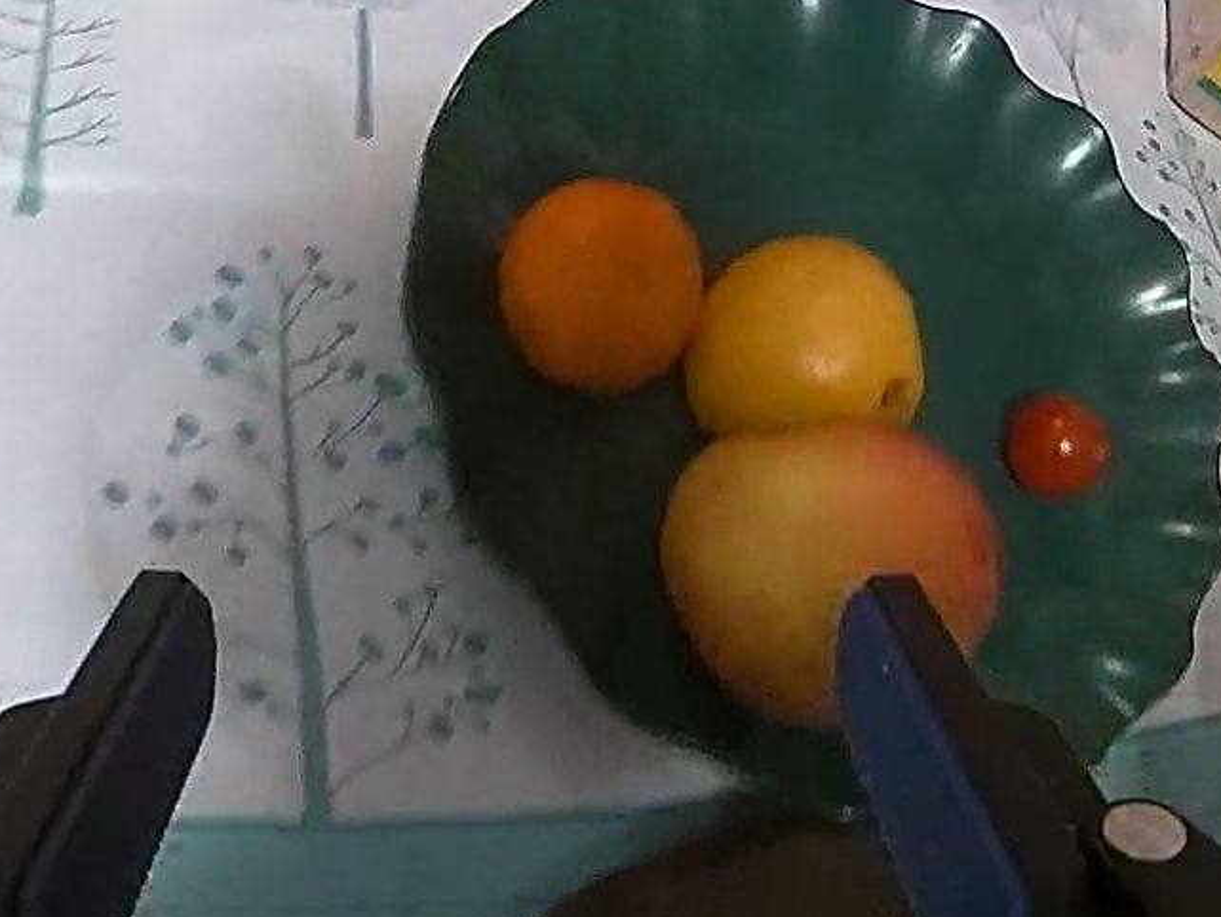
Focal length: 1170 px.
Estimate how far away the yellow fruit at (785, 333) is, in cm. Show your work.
Real size ≈ 4.9 cm
Edges: (692, 339), (916, 327)
Apparent size = √((916 - 692)² + (339 - 327)²) = 224 px
Distance from the camera = focal length · real size / apparent size = 1170 · 4.9 / 224 = 25.6 cm
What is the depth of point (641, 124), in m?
0.303
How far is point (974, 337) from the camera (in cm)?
30.8
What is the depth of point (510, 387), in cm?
25.1
